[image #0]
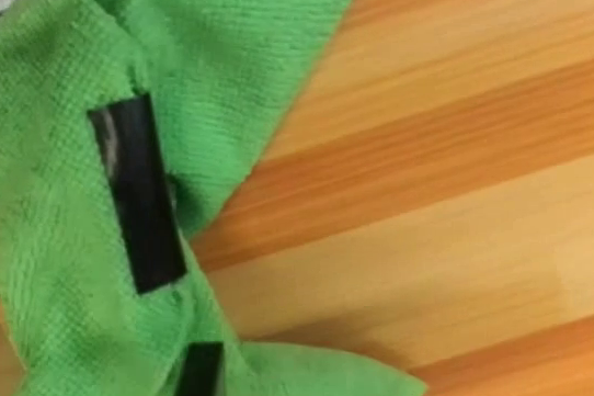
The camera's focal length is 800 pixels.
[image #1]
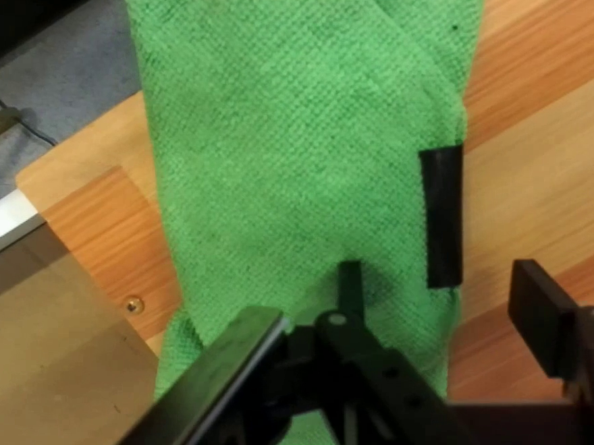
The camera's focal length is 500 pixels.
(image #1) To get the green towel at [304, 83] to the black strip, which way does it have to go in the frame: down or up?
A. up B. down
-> B
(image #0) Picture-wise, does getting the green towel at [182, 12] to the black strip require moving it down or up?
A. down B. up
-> A
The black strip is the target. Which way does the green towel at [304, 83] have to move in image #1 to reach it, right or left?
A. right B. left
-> A
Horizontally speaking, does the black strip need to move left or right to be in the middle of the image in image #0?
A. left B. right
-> B
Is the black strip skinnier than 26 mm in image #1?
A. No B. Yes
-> B
